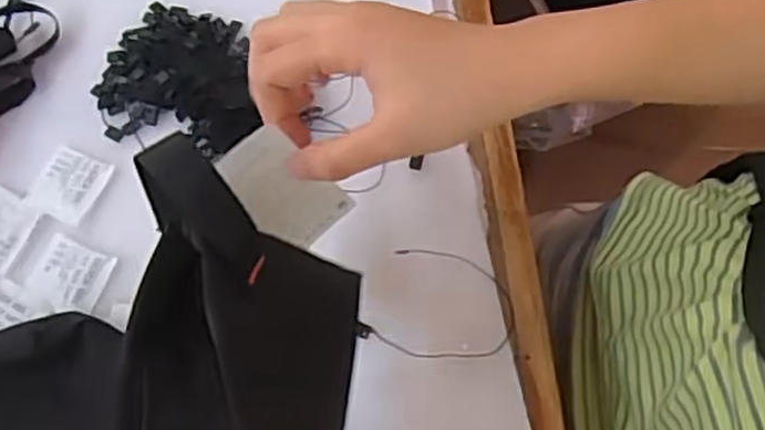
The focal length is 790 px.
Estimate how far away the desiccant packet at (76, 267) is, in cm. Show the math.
Opposite edges: (82, 242), (48, 312)
Actual span ≈ 4.1 cm
Span in pixels = √((82 − 48)² + (312 − 242)²) = 78 px
Depth = focal length × actual span / span in pixels = 790 × 4.1 / 78 = 41.5 cm
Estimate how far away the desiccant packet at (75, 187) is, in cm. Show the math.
Opposite edges: (89, 155), (52, 219)
Actual span ≈ 4.1 cm
Span in pixels = √((89 − 52)² + (219 − 155)²) = 74 px
Depth = focal length × actual span / span in pixels = 790 × 4.1 / 74 = 43.8 cm
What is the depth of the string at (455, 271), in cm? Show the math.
Opposite edges: (362, 321), (506, 321)
Actual span ≈ 7.4 cm
Span in pixels = 506 − 362 = 144 px
Depth = focal length × actual span / span in pixels = 790 × 7.4 / 144 = 40.6 cm
